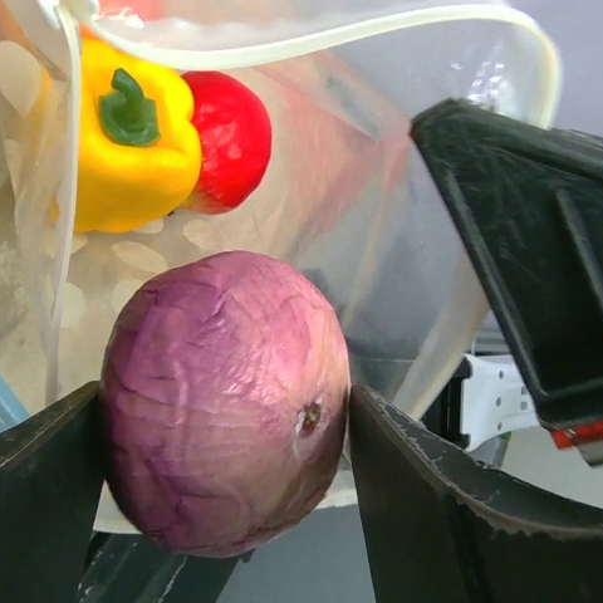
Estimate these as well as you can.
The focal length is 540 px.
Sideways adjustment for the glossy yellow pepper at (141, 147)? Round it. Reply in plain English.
4 centimeters to the left to line up with the glossy yellow pepper at (141, 147).
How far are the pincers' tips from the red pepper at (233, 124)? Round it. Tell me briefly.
Approximately 18 centimeters.
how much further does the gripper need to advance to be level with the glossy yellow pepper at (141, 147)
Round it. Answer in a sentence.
That'd be 11 centimeters.
